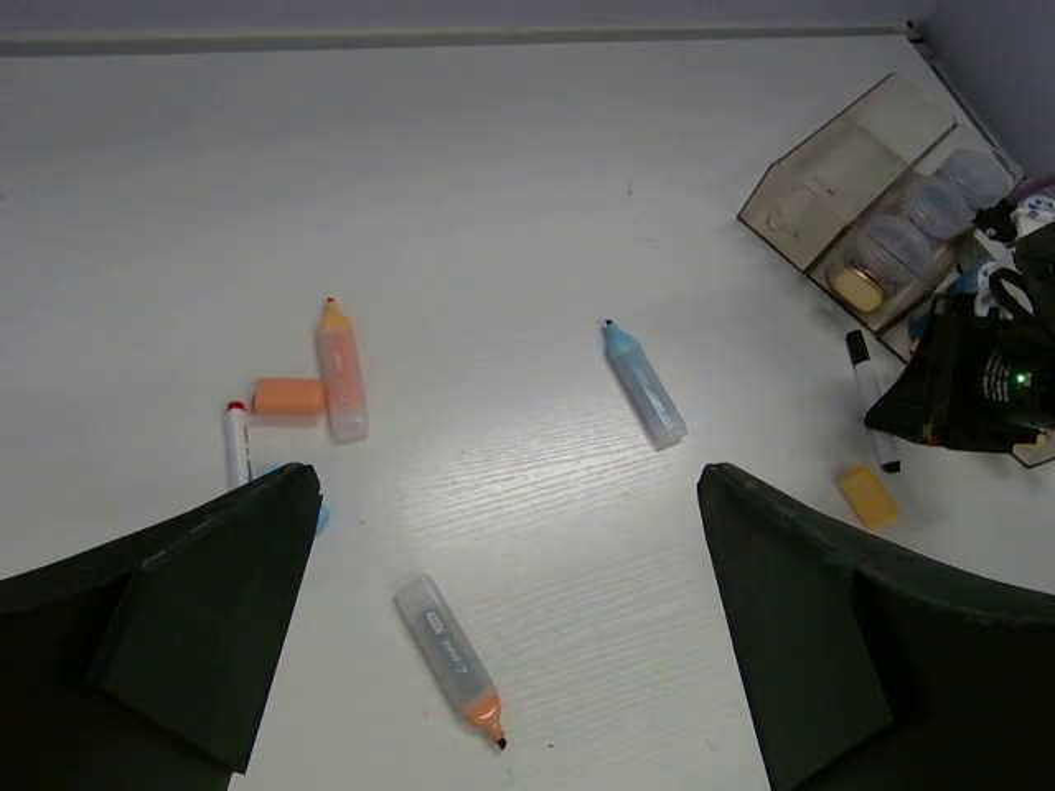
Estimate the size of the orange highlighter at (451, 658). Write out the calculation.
Physical size ≈ 10.1 cm
Opposite edges: (410, 584), (502, 748)
Size in pixels = √((502 - 410)² + (748 - 584)²) = 188 px
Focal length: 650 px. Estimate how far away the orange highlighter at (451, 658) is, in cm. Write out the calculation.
Depth = focal length × physical size / size in pixels = 650 × 10.1 / 188 = 34.9 cm
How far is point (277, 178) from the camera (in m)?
0.481
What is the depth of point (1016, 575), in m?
0.469
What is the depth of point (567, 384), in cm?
45.8
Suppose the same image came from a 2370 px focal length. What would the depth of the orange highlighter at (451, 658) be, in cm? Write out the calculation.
Depth = focal length × physical size / size in pixels = 2370 × 10.1 / 188 = 127.3 cm
